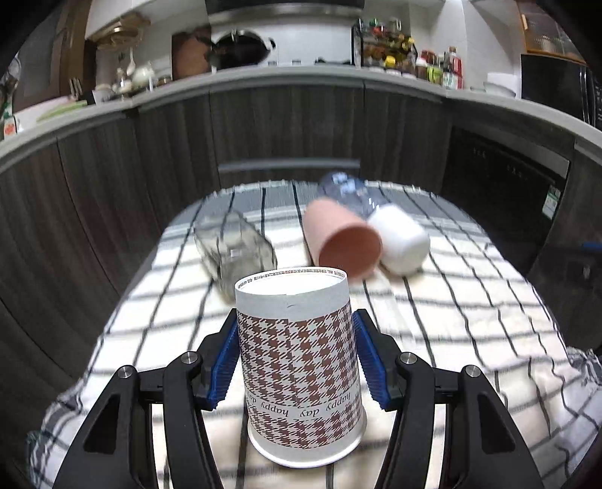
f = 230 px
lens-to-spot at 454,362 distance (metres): 0.161
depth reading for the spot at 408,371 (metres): 0.068
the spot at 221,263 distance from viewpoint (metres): 0.205
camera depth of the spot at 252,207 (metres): 0.410
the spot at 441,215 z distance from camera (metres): 0.388
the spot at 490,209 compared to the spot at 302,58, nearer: spot at 490,209
